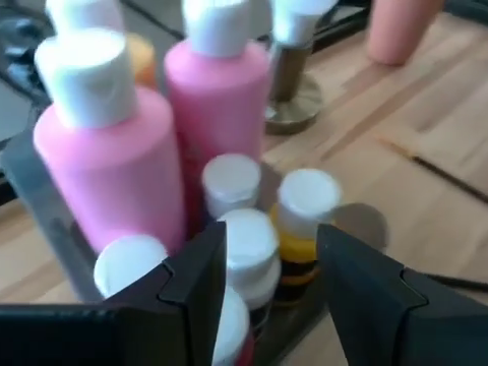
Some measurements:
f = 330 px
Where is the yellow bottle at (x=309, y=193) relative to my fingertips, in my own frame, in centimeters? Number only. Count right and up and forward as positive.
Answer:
(+1.9, +0.2, +3.9)
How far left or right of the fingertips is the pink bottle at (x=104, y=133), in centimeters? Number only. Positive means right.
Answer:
-5.6
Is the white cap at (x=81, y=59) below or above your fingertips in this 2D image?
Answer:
above
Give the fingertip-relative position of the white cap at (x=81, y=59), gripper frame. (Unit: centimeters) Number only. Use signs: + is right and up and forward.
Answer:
(-5.8, +5.7, +0.7)
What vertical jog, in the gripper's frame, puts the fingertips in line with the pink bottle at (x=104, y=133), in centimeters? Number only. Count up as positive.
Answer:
+3.4
